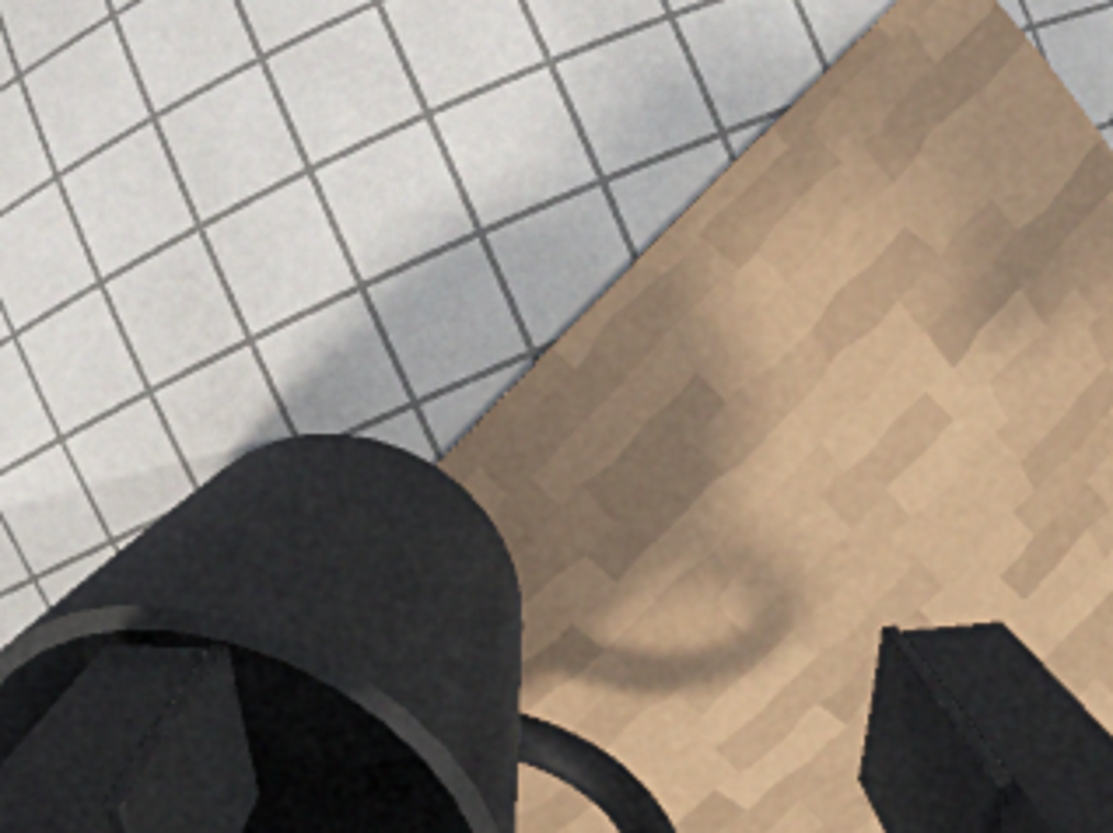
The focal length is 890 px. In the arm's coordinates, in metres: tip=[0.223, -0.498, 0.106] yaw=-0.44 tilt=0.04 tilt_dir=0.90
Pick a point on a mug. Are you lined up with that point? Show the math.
Mug: at (344, 803)
Going straight down, the gripper lands at: (547, 504)
Offset right in the picture ≈ -0.045 m
Offset up in the picture ≈ -0.061 m
Picture right, in the arm's axes = (cos(yaw), sin(yaw)) = (cos(-0.44), sin(-0.44)) = (0.905, -0.426)
Picture up, in the arm's axes = (-sin(yaw), cos(yaw)) = (0.426, 0.905)
Move = offset right × picture right + offset up × picture up = -0.045 × (0.905, -0.426) + (-0.061) × (0.426, 0.905) = (-0.067, -0.036) m
Goal = tip + move = (0.223, -0.498) + (-0.067, -0.036) = (0.156, -0.534) m
Length of the move = √((-0.067)² + (-0.036)²) = 0.076 m
Lined up (within 0.02 m)? 0.076 ≥ 0.02, so no
